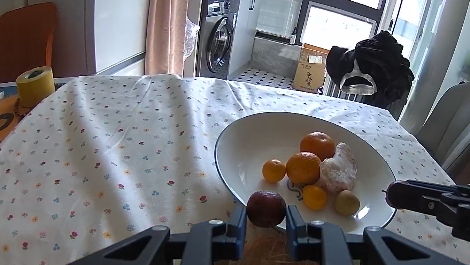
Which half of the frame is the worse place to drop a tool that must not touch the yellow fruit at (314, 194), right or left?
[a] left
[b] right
b
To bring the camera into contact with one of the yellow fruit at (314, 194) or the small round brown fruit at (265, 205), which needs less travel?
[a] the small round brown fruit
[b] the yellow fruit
a
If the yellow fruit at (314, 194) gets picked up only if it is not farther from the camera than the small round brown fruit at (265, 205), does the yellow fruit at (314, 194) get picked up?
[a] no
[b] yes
a
